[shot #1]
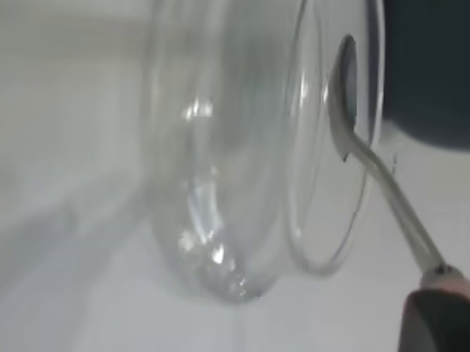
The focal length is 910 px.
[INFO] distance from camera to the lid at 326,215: 29.9 centimeters.
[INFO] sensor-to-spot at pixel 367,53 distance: 31.7 centimeters.
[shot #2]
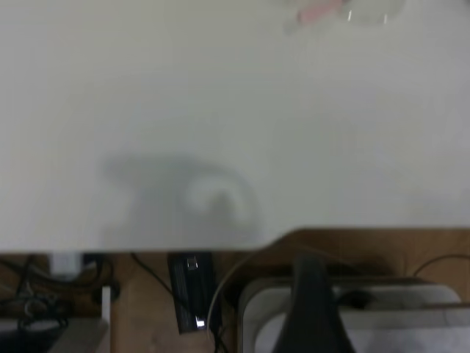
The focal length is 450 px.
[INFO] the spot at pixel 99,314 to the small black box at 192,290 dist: 27.8 centimeters.
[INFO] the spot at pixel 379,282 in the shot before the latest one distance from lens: 38.6 centimeters.
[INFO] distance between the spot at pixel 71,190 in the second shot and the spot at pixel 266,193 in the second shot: 21.2 centimeters.
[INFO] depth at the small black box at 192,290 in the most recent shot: 128.3 centimeters.
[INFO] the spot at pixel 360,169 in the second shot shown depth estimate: 52.1 centimeters.
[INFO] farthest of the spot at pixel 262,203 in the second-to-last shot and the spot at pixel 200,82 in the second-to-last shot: The spot at pixel 262,203 in the second-to-last shot.
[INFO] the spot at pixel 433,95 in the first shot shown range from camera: 30.8 centimeters.
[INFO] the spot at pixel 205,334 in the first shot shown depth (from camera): 21.4 centimeters.
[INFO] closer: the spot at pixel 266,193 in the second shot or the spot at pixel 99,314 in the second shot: The spot at pixel 266,193 in the second shot.
